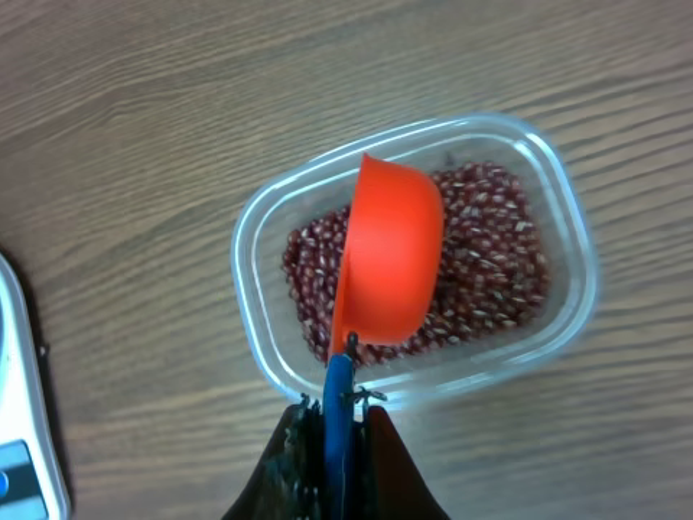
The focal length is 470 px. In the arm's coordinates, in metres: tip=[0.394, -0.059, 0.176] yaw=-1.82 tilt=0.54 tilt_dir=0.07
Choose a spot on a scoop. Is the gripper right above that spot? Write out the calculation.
Scoop: pixel (394, 289)
Spot straight below the gripper: (350, 430)
Offset right in the picture ≈ 0.004 m
Offset up in the picture ≈ 0.029 m
Picture right, in the arm's axes = (cos(yaw), sin(yaw)) = (cos(-1.82), sin(-1.82)) = (-0.247, -0.969)
Picture up, in the arm's axes = (-sin(yaw), cos(yaw)) = (0.969, -0.247)
Move = offset right × picture right + offset up × picture up = 0.004 × (-0.247, -0.969) + 0.029 × (0.969, -0.247) = (0.027, -0.011) m
New position = tip + move = (0.394, -0.059) + (0.027, -0.011) = (0.421, -0.070) m
Distance to move = √(0.027² + (-0.011)²) = 0.029 m
Lined up (within 0.02 m)? 0.029 ≥ 0.02, so no
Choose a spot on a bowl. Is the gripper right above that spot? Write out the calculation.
Bowl: pixel (433, 145)
Spot straight below the gripper: (350, 430)
Offset right in the picture ≈ 0.015 m
Offset up in the picture ≈ 0.098 m
Picture right, in the arm's axes = (cos(yaw), sin(yaw)) = (cos(-1.82), sin(-1.82)) = (-0.247, -0.969)
Picture up, in the arm's axes = (-sin(yaw), cos(yaw)) = (0.969, -0.247)
Move = offset right × picture right + offset up × picture up = 0.015 × (-0.247, -0.969) + 0.098 × (0.969, -0.247) = (0.091, -0.039) m
New position = tip + move = (0.394, -0.059) + (0.091, -0.039) = (0.485, -0.098) m
Distance to move = √(0.091² + (-0.039)²) = 0.099 m
Lined up (within 0.02 m)? 0.099 ≥ 0.02, so no
